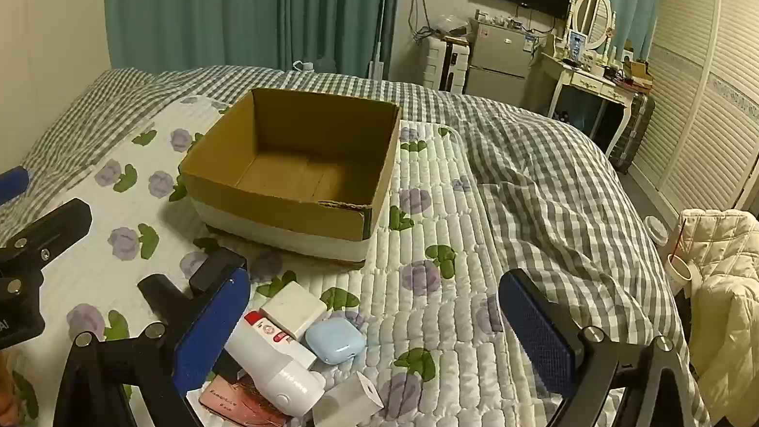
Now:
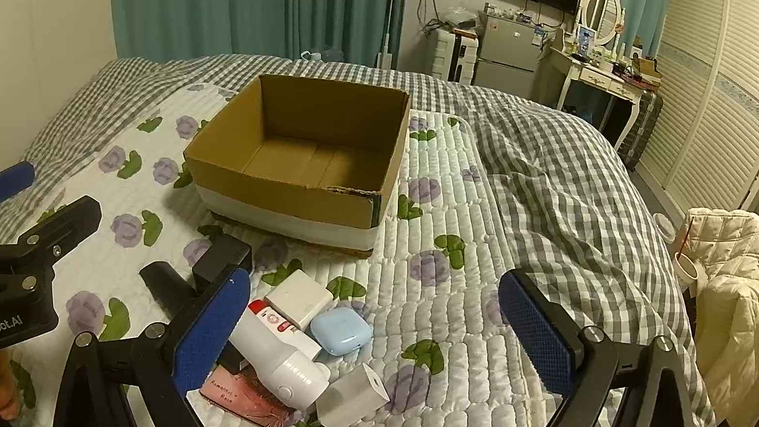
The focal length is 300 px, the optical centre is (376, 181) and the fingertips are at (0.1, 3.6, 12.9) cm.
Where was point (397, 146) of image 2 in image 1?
[388, 158]
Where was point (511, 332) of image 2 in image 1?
[500, 338]
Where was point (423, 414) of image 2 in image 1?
[416, 419]
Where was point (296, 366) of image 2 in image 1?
[292, 375]
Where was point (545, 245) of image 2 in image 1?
[535, 253]
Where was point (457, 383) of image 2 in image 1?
[448, 389]
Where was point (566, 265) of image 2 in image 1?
[555, 273]
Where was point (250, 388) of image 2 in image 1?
[248, 397]
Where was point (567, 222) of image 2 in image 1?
[556, 230]
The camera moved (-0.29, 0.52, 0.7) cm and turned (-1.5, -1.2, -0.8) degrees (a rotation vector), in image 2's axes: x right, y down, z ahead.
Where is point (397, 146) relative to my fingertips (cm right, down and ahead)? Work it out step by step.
Match in image 1: (388, 158)
Lens distortion: small
Corrected for the turn = (388, 158) rotated by (1.5, 1.2, 0.8) degrees = (395, 150)
Parallax in y = 150 - 146 = 4 px, too small to triangulate
Depth by eye: about 30.7 cm
Right of the camera = (x - centre x) * depth / focal length = (397 - 376) * 30.7 / 300 = 2.1 cm
Down from the camera = (y - centre y) * depth / focal length = (146 - 181) * 30.7 / 300 = -3.6 cm
Offset = (right, down, depth) - fingertips = (2.1, -3.6, 30.7) - (0.1, 3.6, 12.9) = (2.0, -7.2, 17.8) cm
Between the fingers? no
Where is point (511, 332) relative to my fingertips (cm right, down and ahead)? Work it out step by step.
Match in image 1: (500, 338)
Lens distortion: too large to triangulate
Depth by eye: about 18.6 cm
Right of the camera: about 10.1 cm
Down from the camera: about 11.2 cm
Offset = (right, down, depth) - fingertips = (10.1, 11.2, 18.6) - (0.1, 3.6, 12.9) = (10.0, 7.6, 5.7) cm
Between the fingers? no
